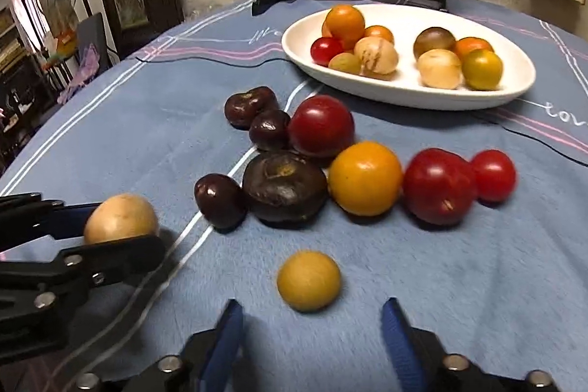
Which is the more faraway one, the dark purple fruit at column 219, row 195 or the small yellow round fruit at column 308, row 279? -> The dark purple fruit is further.
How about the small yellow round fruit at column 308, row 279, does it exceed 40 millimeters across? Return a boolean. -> false
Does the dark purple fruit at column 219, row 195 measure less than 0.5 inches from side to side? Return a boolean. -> false
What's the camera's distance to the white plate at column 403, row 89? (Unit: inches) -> It's 6.9 inches away.
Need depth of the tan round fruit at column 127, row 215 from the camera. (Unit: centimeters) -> Maybe 12.2 centimeters.
